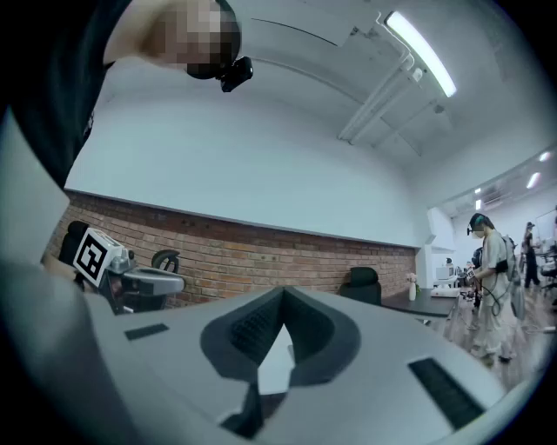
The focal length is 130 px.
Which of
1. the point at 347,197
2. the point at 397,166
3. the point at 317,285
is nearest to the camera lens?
the point at 317,285

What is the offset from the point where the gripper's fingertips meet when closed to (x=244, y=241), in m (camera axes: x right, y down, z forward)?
(-0.281, 0.096, 0.873)

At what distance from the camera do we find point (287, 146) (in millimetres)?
1199

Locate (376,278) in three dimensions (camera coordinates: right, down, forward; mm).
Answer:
(936, 566, 1082)

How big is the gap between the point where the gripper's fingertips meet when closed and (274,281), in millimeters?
947

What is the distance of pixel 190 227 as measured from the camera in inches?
34.54

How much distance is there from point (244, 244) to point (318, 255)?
2.099 ft

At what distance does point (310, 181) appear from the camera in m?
1.16

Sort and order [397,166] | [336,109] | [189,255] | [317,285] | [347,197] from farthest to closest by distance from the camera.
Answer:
[397,166], [336,109], [347,197], [317,285], [189,255]

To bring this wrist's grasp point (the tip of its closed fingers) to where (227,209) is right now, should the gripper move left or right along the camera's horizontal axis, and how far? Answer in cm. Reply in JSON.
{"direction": "left", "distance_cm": 37.3}

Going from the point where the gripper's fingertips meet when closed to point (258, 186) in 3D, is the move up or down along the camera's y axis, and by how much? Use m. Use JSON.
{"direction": "up", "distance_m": 0.328}

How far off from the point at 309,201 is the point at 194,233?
953 mm

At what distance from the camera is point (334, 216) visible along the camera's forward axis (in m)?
1.13

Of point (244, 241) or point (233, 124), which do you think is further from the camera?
point (233, 124)

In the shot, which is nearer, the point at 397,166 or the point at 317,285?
the point at 317,285

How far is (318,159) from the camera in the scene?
1.28 metres

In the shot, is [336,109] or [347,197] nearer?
[347,197]

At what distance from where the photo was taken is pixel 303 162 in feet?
3.93

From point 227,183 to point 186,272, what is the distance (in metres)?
0.72

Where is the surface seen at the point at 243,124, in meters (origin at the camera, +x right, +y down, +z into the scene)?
(-0.395, -0.982, 1.114)

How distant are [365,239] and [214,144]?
1667mm

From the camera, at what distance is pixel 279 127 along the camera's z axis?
4.107 ft

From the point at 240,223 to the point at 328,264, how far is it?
855 millimetres

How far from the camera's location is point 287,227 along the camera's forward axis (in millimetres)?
966

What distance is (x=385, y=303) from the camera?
40.58 inches

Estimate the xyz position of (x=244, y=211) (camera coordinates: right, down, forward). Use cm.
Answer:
(-26.9, -7.2, 89.8)

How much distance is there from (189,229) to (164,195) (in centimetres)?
31.3
